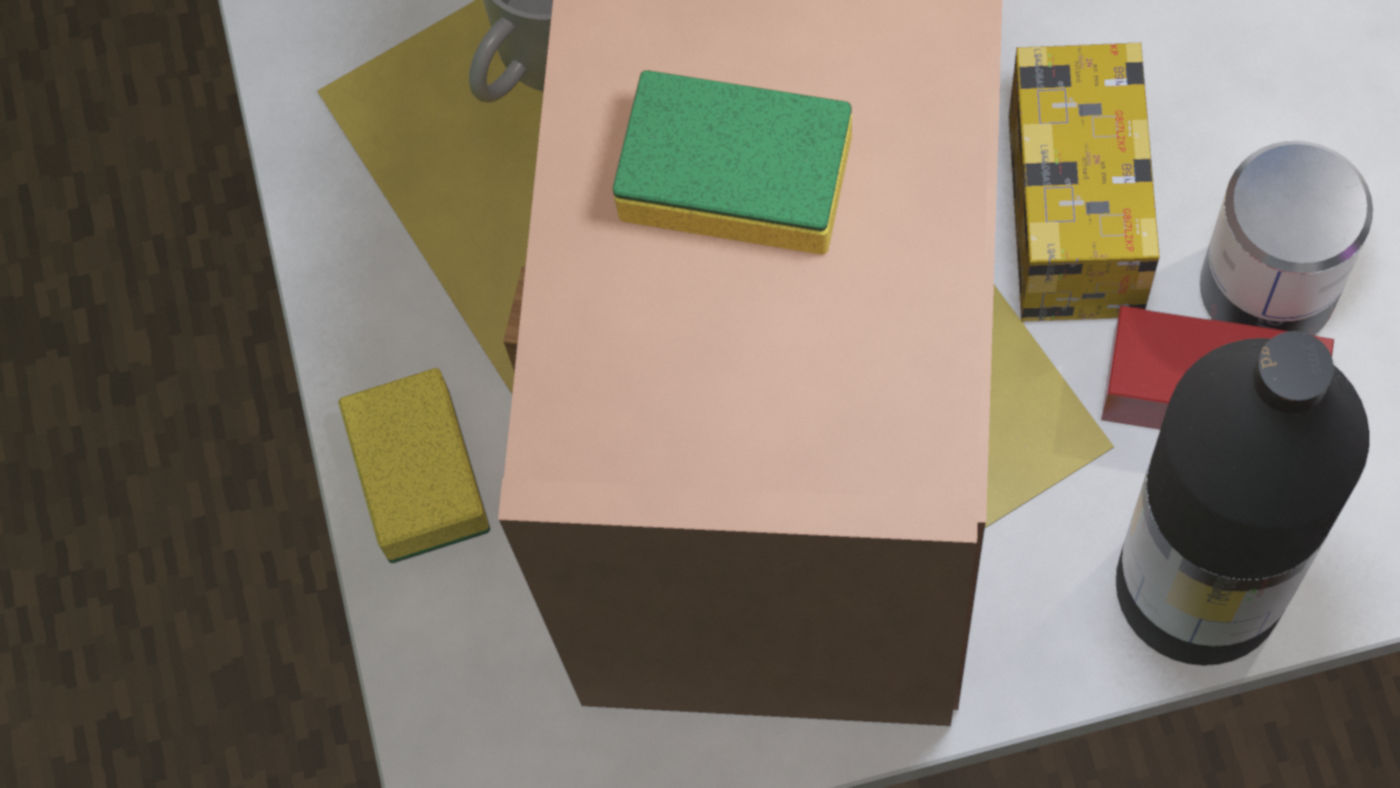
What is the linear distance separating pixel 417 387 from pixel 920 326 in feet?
1.29

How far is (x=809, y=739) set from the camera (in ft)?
4.21

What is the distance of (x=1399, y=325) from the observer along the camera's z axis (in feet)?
4.41

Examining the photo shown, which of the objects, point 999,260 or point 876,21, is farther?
point 999,260

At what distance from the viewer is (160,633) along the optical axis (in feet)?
7.14

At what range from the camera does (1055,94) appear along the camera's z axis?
1312mm

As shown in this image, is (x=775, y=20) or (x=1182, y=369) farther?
(x=1182, y=369)

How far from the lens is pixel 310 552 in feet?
7.20

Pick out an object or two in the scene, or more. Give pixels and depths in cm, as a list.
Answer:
- sponge [733, 161]: 101.9 cm
- can [1286, 238]: 124.8 cm

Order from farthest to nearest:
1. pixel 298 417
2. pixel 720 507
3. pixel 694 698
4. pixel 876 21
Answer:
pixel 298 417, pixel 694 698, pixel 876 21, pixel 720 507

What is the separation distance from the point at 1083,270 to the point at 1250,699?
90.6 cm

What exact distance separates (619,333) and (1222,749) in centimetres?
119.9

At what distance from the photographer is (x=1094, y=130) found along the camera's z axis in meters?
1.30

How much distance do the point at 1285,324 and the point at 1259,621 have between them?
17.5cm

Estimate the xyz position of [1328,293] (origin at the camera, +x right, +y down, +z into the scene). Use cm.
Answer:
(32.3, -5.2, 128.1)

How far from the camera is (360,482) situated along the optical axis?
4.316 feet

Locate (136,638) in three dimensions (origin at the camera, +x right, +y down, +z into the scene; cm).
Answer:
(-49.2, 21.3, 217.6)

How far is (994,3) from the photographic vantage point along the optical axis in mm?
1071
